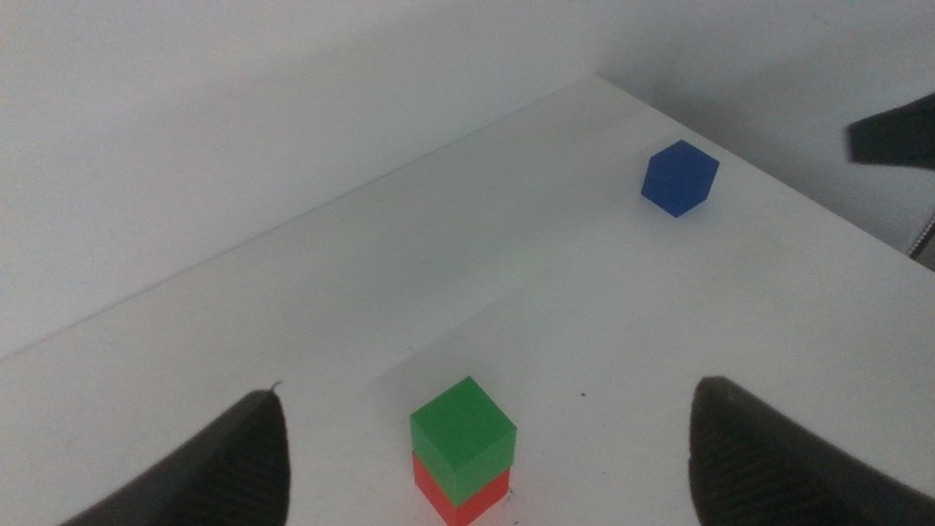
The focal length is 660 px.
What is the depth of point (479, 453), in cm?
42.0
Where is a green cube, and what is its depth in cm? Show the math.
Location: (462, 428)
Endpoints: (434, 399), (494, 478)
Apparent size = √((494 - 434)² + (478 - 399)²) = 99 px
Actual size ≈ 7.0 cm
Distance = focal length · actual size / apparent size = 660 · 7.0 / 99 = 46.7 cm
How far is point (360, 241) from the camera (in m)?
0.70
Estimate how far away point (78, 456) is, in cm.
53.1
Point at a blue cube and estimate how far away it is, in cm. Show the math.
Location: (682, 167)
Endpoints: (661, 207), (696, 149)
Apparent size = √((696 - 661)² + (207 - 149)²) = 68 px
Actual size ≈ 6.7 cm
Distance = focal length · actual size / apparent size = 660 · 6.7 / 68 = 65.0 cm
